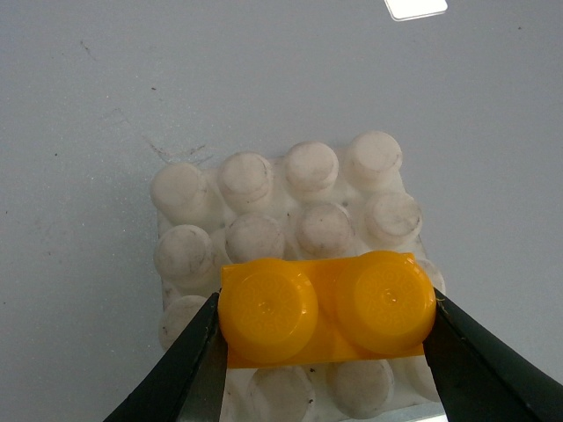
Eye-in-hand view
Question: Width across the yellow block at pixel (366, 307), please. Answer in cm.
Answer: ~2.7cm.

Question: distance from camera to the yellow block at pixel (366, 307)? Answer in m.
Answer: ~0.085m.

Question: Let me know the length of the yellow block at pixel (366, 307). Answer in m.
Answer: ~0.052m.

